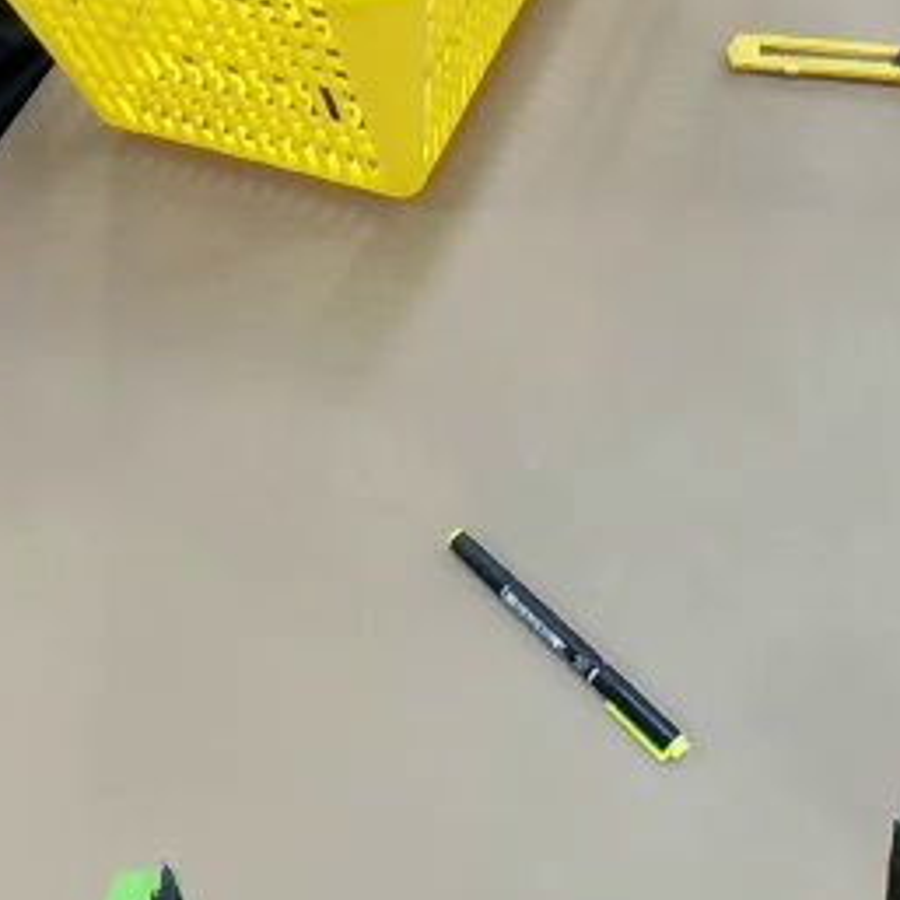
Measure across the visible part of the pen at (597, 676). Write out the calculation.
True span: about 13.2 cm
Edges: (454, 533), (677, 756)
Span in pixels = sqrt((677 - 454)^2 + (756 - 533)^2) = 315 px
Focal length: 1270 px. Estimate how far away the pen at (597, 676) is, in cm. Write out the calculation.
Depth = focal length * true span / span in pixels = 1270 * 13.2 / 315 = 53.2 cm
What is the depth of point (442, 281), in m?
0.600
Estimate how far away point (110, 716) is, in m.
0.521
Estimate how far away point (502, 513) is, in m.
0.547
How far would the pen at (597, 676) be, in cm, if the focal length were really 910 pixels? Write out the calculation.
Depth = focal length * true span / span in pixels = 910 * 13.2 / 315 = 38.1 cm
